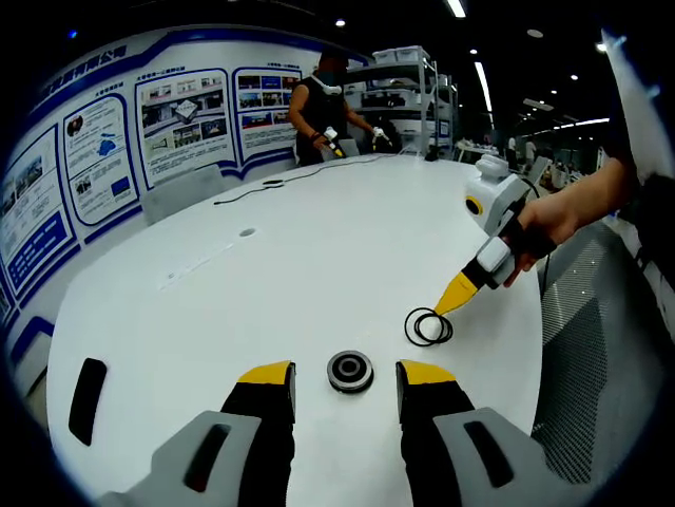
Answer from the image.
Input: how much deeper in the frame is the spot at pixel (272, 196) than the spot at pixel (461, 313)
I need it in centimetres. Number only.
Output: 48.9
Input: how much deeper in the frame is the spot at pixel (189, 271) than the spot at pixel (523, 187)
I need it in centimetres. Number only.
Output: 19.0
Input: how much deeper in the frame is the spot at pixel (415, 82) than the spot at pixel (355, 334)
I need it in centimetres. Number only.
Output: 240.6
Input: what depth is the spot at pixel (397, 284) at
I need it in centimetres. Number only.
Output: 31.1
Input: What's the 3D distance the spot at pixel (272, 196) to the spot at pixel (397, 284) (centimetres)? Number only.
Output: 59.7
